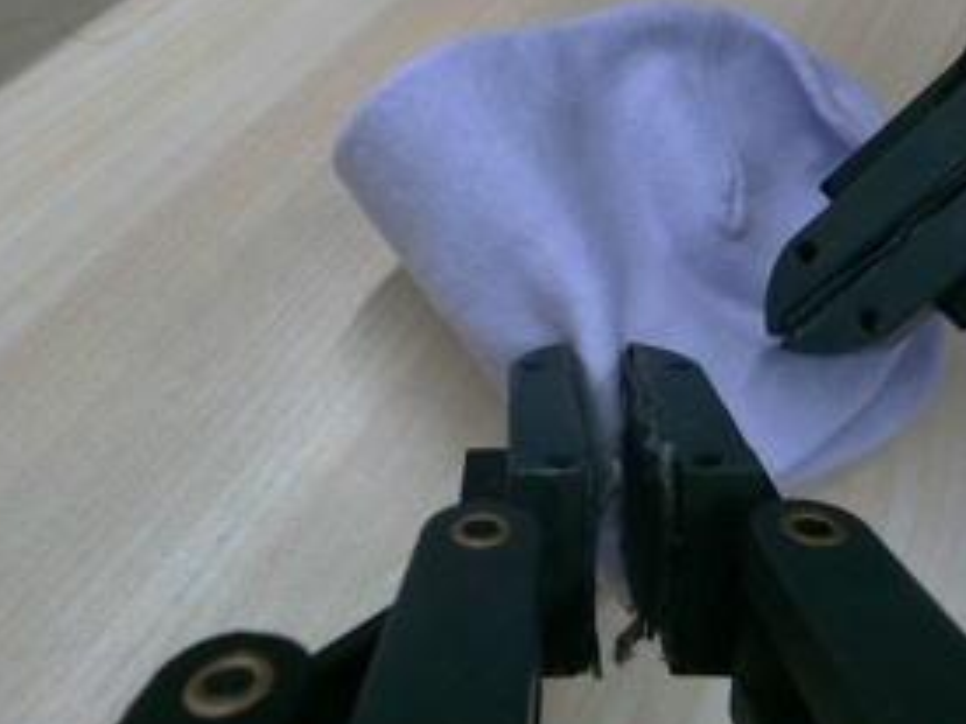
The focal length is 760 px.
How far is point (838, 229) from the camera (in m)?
0.090
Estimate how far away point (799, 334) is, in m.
0.094
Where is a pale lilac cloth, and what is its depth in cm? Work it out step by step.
Location: (621, 162)
Edge pixels: (526, 30), (841, 463)
Span in pixels = √((841 - 526)² + (463 - 30)²) = 535 px
Real span ≈ 8.5 cm
Depth = focal length · real span / span in pixels = 760 · 8.5 / 535 = 12.1 cm
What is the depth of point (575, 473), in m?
0.071
